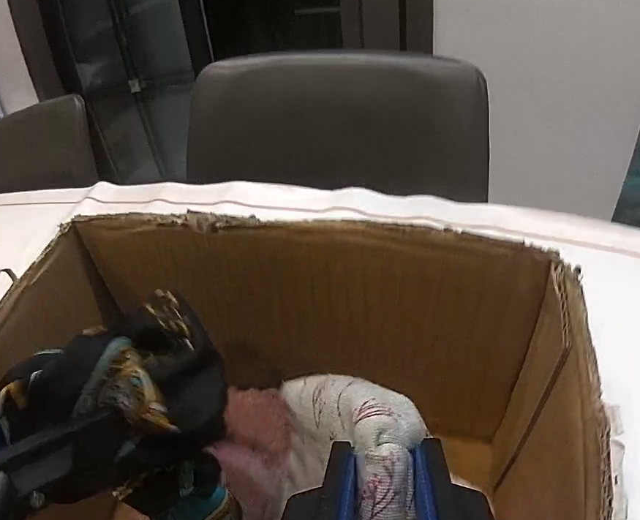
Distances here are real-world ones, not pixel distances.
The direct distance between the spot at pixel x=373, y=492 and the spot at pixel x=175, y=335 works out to 88 millimeters.
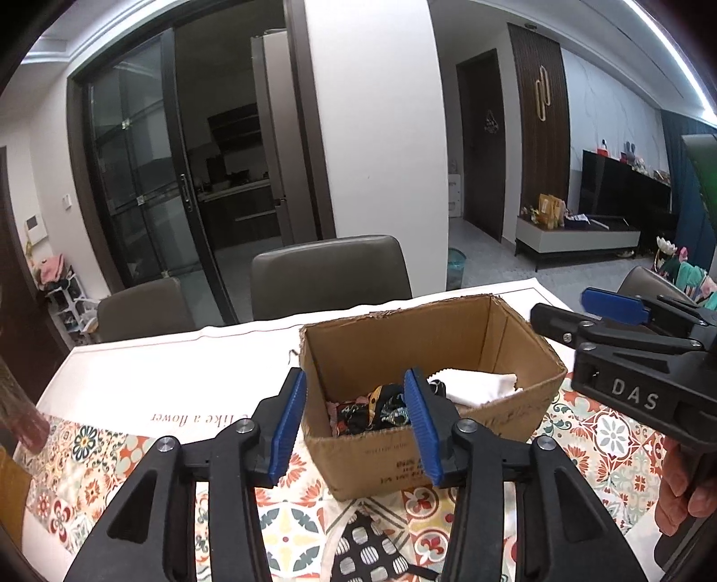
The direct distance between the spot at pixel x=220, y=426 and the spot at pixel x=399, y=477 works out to 280 millimeters.
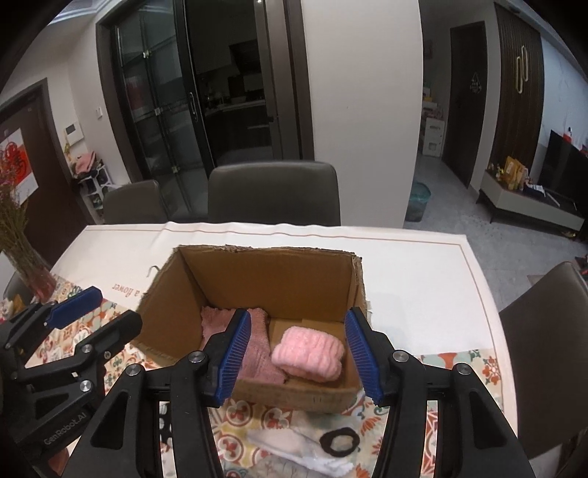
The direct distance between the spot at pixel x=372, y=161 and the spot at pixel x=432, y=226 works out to 857 millimeters.
